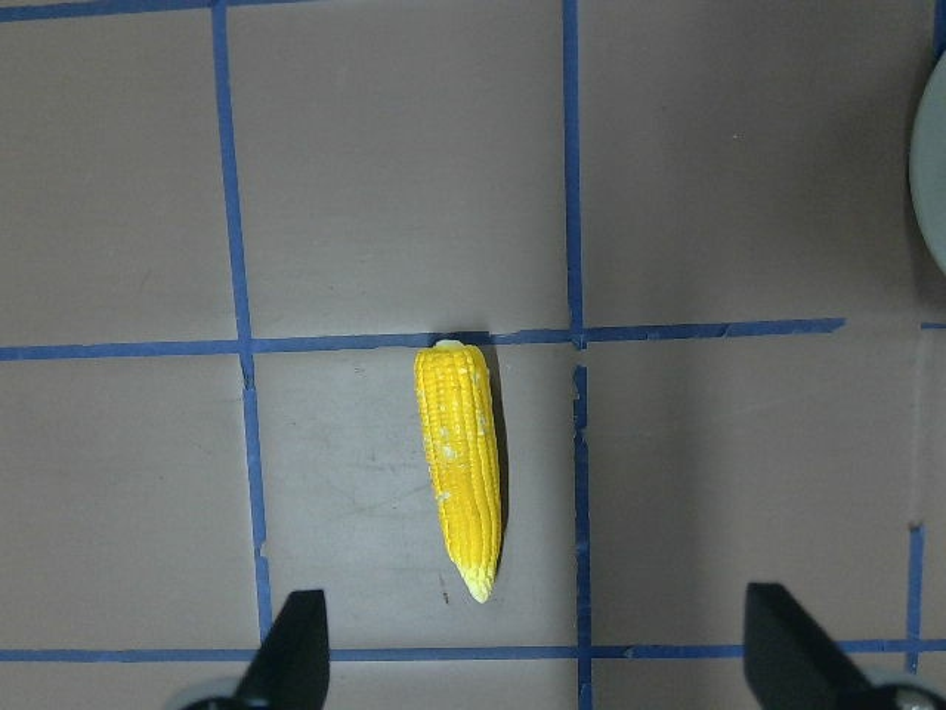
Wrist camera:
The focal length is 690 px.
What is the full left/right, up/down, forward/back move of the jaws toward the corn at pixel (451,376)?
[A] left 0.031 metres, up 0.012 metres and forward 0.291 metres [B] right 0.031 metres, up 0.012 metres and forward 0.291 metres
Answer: A
